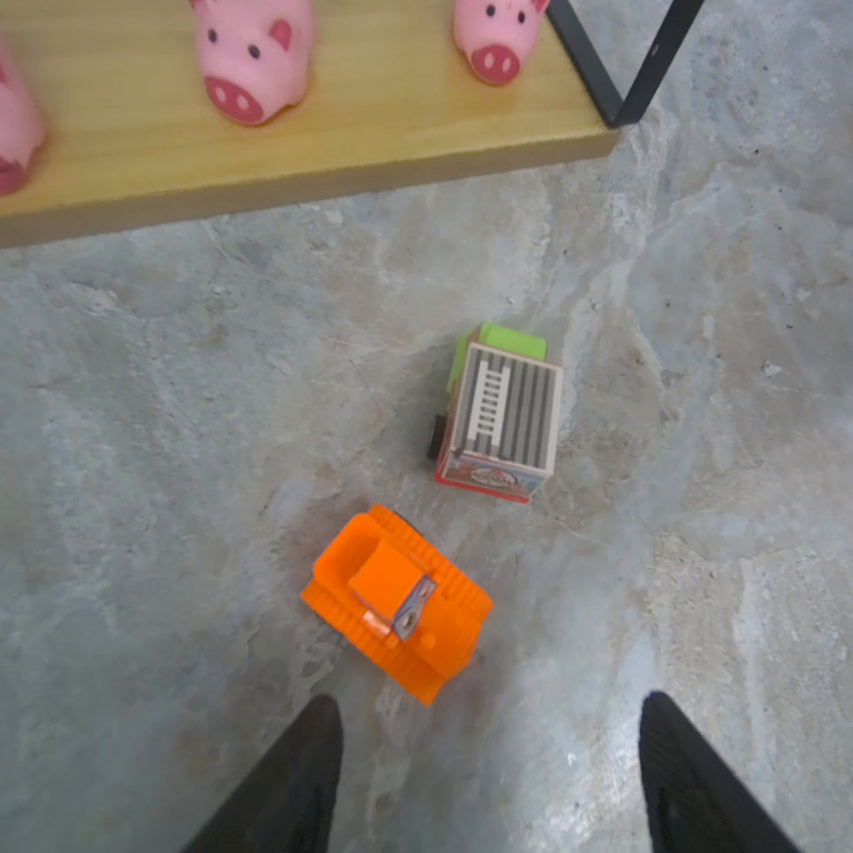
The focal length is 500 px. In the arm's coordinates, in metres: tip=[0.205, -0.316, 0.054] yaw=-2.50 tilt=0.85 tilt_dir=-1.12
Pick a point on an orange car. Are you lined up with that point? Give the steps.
Orange car: at (396, 603)
Where the gripper would land if lowered vertically: (451, 696)
Gap right in the picture ≈ -0.019 m
Gap up in the picture ≈ 0.020 m
Picture right, in the arm's axes = (cos(yaw), sin(yaw)) = (cos(-2.50), sin(-2.50)) = (-0.801, -0.598)
Picture up, in the arm's axes = (-sin(yaw), cos(yaw)) = (0.598, -0.801)
Move = gap right × picture right + gap up × picture up = -0.019 × (-0.801, -0.598) + 0.020 × (0.598, -0.801) = (0.027, -0.005) m
Target = tip + move = (0.205, -0.316) + (0.027, -0.005) = (0.232, -0.321) m
Distance to move = √(0.027² + (-0.005)²) = 0.027 m
Lined up (within 0.02 m)? 0.027 ≥ 0.02, so no
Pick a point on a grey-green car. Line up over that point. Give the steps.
Grey-green car: at (504, 414)
Where the gripper would land if lowered vertically: (451, 696)
Gap right in the picture ≈ 0.005 m
Gap up in the picture ≈ 0.061 m
Picture right, in the arm's axes = (cos(yaw), sin(yaw)) = (cos(-2.50), sin(-2.50)) = (-0.801, -0.598)
Picture up, in the arm's axes = (-sin(yaw), cos(yaw)) = (0.598, -0.801)
Move = gap right × picture right + gap up × picture up = 0.005 × (-0.801, -0.598) + 0.061 × (0.598, -0.801) = (0.032, -0.052) m
Target = tip + move = (0.205, -0.316) + (0.032, -0.052) = (0.237, -0.368) m
Distance to move = √(0.032² + (-0.052)²) = 0.061 m
Lined up before moving (within 0.02 m)? 0.061 ≥ 0.02, so no
